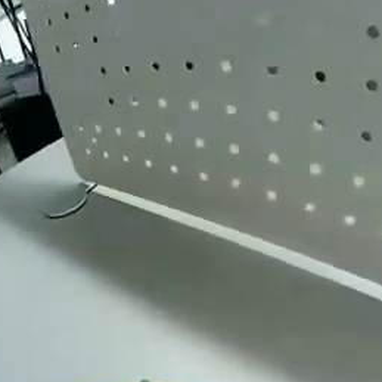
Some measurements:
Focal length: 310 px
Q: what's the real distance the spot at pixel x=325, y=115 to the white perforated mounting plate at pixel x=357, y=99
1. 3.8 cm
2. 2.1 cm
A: 2
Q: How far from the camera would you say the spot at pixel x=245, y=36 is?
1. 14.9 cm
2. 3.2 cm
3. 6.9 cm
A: 1
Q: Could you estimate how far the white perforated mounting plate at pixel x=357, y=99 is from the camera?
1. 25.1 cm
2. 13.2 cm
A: 2
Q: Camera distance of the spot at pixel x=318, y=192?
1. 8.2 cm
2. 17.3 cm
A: 2
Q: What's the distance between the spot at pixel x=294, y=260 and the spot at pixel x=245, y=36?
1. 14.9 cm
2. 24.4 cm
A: 1
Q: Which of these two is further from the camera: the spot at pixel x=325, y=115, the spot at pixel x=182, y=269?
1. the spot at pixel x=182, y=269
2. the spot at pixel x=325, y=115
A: 1
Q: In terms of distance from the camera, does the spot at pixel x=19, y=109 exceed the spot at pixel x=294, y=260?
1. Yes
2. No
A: 1
